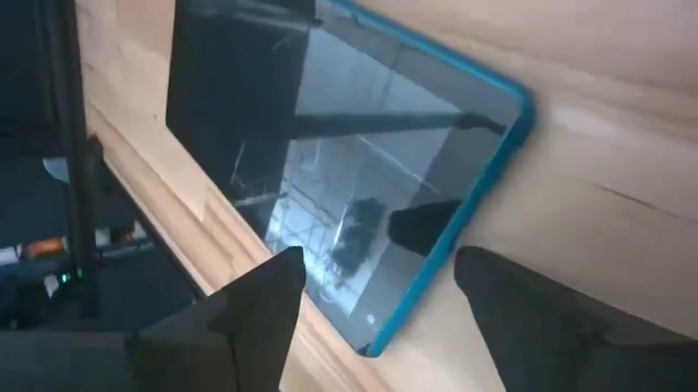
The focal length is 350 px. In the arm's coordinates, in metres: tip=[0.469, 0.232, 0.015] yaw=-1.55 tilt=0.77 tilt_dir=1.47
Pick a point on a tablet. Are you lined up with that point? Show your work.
Tablet: pixel (349, 163)
Where the gripper would land, going straight down: (413, 244)
Offset right in the picture ≈ -0.031 m
Offset up in the picture ≈ 0.024 m
Picture right, in the arm's axes = (cos(yaw), sin(yaw)) = (cos(-1.55), sin(-1.55)) = (0.021, -1.000)
Picture up, in the arm's axes = (-sin(yaw), cos(yaw)) = (1.000, 0.021)
Move = offset right * picture right + offset up * picture up = -0.031 * (0.021, -1.000) + 0.024 * (1.000, 0.021) = (0.023, 0.032) m
Target = tip + move = (0.469, 0.232) + (0.023, 0.032) = (0.492, 0.264) m
Length of the move = sqrt(0.023^2 + 0.032^2) = 0.039 m
Lined up (within 0.02 m)? 0.039 >= 0.02, so no
